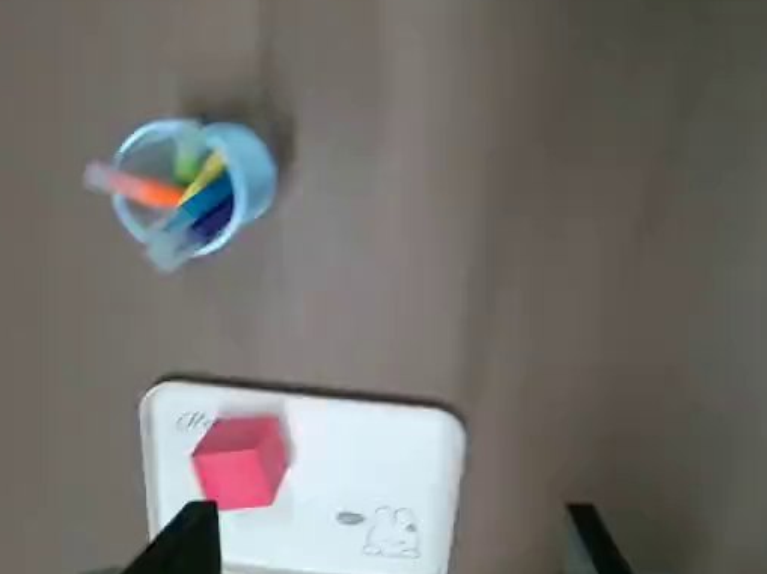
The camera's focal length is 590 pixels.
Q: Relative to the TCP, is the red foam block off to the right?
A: No
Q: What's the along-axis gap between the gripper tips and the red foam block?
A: 33.4 centimeters
